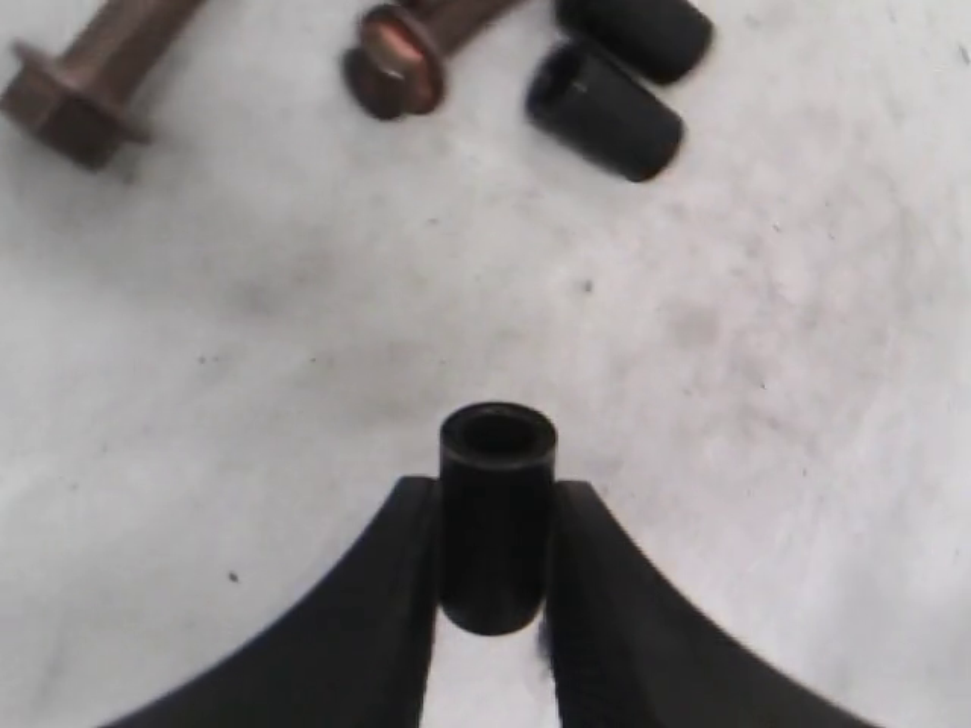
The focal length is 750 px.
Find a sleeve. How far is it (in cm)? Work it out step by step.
Location: (498, 524)
Edge pixels: (492, 635), (499, 403)
Size in the image = sqrt((499 - 492)^2 + (635 - 403)^2) = 232 px
True size: about 3.6 cm
Depth = focal length * true size / size in the image = 750 * 3.6 / 232 = 11.6 cm
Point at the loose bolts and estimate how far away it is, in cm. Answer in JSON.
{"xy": [396, 61], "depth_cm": 12.4}
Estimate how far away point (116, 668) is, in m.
0.131
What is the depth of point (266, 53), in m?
0.126
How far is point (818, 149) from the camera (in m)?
0.221
